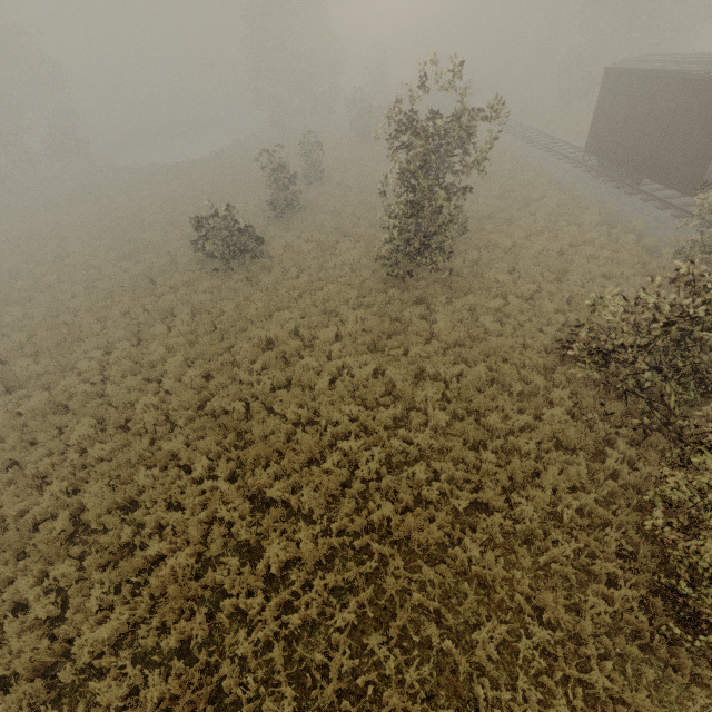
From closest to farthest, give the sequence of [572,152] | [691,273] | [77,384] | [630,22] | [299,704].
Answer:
[299,704] < [691,273] < [77,384] < [572,152] < [630,22]

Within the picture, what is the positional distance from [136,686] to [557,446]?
9.47 meters

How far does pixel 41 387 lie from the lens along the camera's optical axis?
489 inches

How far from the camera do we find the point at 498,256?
15.1 metres

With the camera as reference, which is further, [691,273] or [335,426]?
[335,426]

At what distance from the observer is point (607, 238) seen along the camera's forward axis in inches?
605

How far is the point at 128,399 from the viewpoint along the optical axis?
435 inches

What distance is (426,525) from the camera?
702cm

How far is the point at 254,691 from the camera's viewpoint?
5.75 metres

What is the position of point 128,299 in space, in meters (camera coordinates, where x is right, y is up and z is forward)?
(-9.92, 2.45, 15.52)

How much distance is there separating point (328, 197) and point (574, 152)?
53.7ft

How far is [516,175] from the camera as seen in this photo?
71.2ft

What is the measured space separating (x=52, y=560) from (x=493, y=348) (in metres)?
12.0

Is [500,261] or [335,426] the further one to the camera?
[500,261]

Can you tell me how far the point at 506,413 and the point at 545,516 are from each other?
8.67 feet

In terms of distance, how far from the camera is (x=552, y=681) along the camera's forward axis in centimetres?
524

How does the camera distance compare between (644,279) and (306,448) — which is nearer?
(306,448)

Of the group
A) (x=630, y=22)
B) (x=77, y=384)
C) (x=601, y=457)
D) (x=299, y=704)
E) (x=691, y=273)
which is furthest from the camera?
(x=630, y=22)

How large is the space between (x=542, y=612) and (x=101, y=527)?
29.8 ft

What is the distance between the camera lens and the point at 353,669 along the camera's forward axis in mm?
5855
